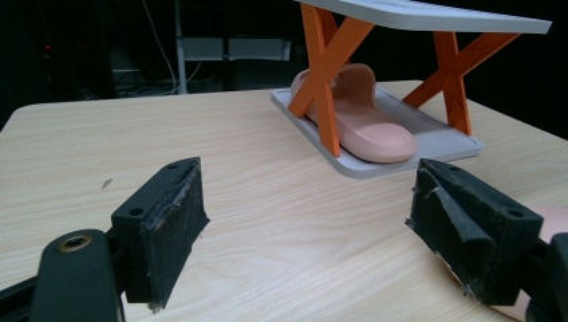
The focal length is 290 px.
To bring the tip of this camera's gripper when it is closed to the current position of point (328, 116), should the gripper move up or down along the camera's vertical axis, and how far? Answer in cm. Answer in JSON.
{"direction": "up", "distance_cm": 6.1}

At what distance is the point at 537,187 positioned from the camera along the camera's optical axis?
362 millimetres

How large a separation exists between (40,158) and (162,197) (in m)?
0.33

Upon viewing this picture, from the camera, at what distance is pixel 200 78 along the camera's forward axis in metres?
2.13

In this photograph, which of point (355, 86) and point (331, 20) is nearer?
point (355, 86)

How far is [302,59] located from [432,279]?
7.249ft

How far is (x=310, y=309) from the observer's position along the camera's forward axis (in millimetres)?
201

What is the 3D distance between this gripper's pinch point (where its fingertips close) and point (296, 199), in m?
0.18

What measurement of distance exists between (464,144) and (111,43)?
2.20 metres

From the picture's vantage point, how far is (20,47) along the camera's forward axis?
122.2 centimetres

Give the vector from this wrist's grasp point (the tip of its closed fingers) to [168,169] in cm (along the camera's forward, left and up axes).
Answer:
(-2.4, 4.5, 0.5)

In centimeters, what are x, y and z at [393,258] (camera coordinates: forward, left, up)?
(24.5, -9.2, -8.2)

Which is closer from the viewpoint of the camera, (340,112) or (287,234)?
(287,234)

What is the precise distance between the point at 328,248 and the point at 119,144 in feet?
0.90

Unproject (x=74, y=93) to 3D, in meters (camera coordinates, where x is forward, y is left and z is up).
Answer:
(1.704, 1.240, 0.401)

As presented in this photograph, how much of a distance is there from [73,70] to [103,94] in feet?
1.18

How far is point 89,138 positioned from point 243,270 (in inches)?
10.60

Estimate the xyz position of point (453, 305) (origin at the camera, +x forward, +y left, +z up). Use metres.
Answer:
(0.214, -0.125, -0.107)

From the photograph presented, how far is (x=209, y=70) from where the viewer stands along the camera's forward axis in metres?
2.11

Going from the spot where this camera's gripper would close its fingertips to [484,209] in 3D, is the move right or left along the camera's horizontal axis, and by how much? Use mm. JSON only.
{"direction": "right", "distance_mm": 39}

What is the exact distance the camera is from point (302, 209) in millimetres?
284

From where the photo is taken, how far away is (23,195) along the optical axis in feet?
0.86

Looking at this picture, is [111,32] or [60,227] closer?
[60,227]

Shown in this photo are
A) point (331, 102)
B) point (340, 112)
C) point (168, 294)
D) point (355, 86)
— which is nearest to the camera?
point (168, 294)

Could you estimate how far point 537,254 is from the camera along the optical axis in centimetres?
6.5

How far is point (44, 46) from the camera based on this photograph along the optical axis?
1.68 m

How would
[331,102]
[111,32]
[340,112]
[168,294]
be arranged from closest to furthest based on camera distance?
1. [168,294]
2. [331,102]
3. [340,112]
4. [111,32]
